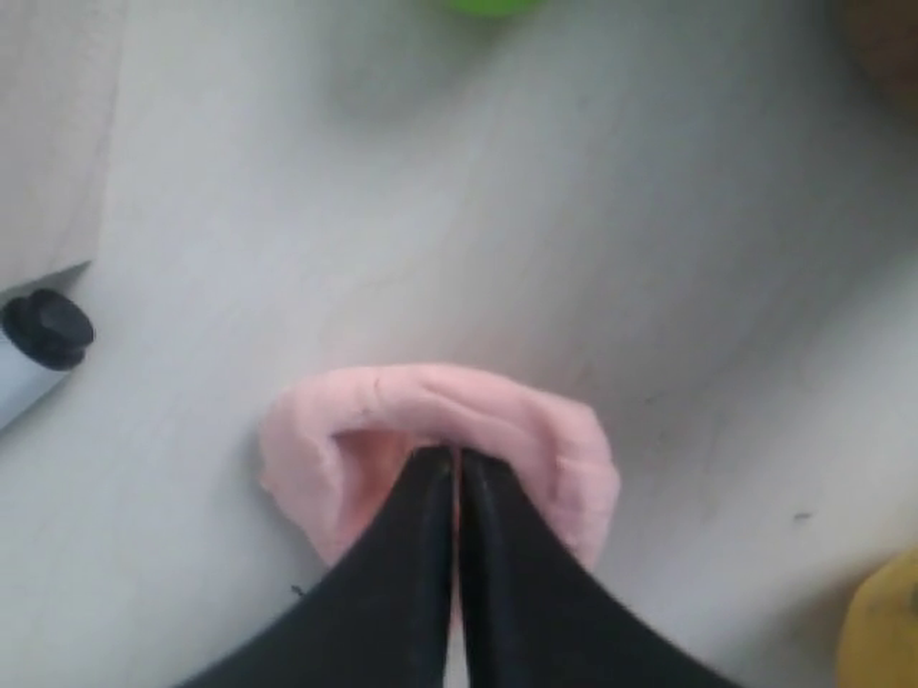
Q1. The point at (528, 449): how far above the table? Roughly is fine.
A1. 24 mm

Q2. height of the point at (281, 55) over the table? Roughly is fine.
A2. 0 mm

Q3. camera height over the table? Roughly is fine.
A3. 132 mm

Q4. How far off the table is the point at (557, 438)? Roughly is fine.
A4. 25 mm

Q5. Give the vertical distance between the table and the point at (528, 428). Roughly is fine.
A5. 22 mm

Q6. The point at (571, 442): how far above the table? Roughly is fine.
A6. 25 mm

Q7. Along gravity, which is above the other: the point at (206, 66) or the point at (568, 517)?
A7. the point at (568, 517)

